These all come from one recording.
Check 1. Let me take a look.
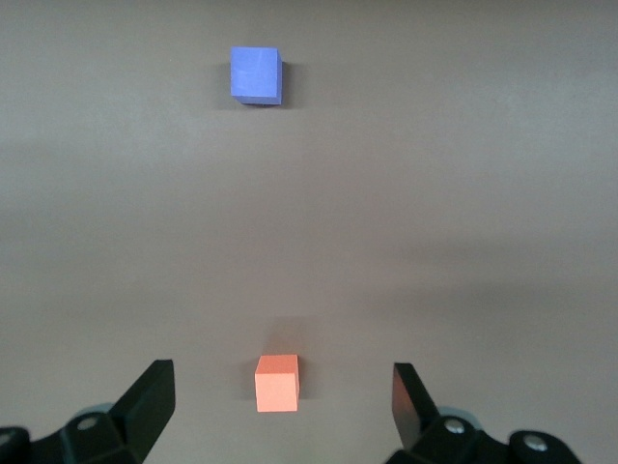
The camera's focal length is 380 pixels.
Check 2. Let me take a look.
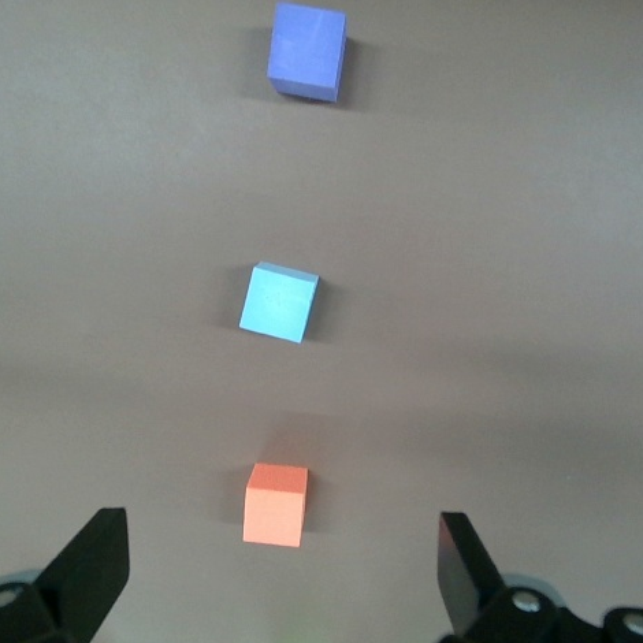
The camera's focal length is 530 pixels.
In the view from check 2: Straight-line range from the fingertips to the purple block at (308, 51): 416 millimetres.
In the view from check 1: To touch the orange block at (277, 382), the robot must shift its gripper 36 millimetres left, 204 millimetres down and 367 millimetres forward.
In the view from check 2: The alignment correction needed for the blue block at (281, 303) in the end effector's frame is 26 millimetres left and 46 millimetres up.
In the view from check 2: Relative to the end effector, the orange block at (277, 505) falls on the left.
